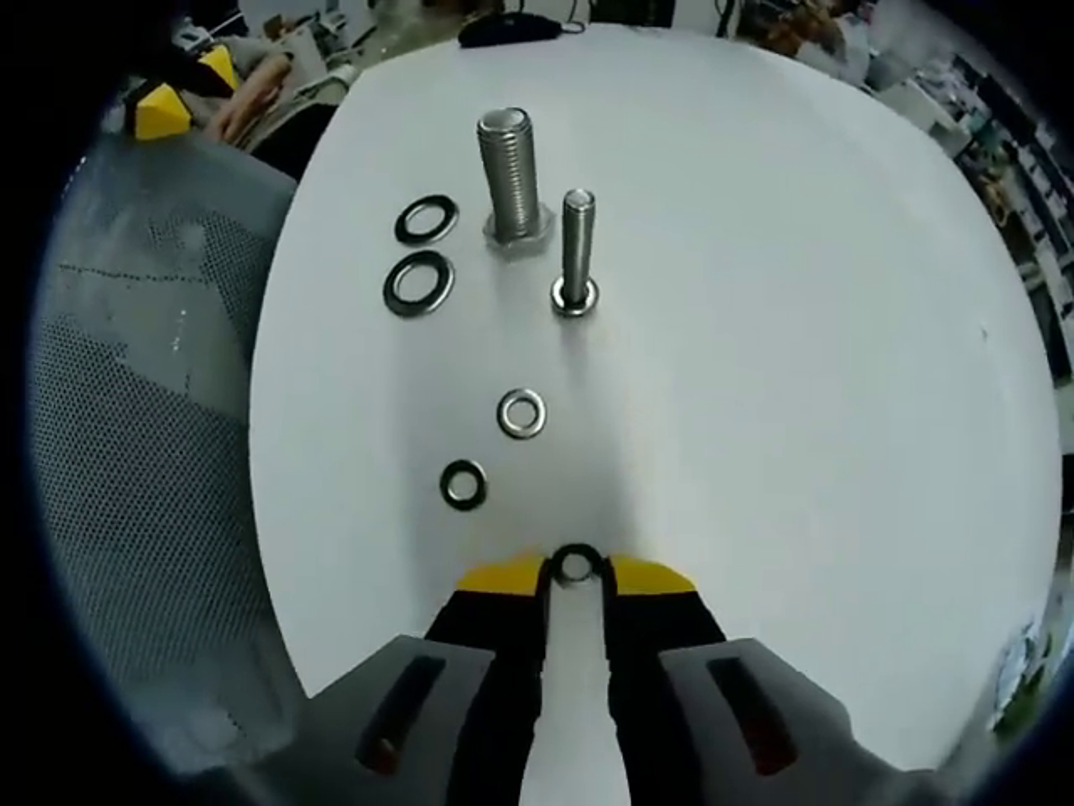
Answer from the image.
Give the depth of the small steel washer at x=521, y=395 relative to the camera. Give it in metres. The camera is 0.143 m from the small steel washer at x=521, y=395.
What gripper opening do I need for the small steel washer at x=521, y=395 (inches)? Around 0.8 in across.
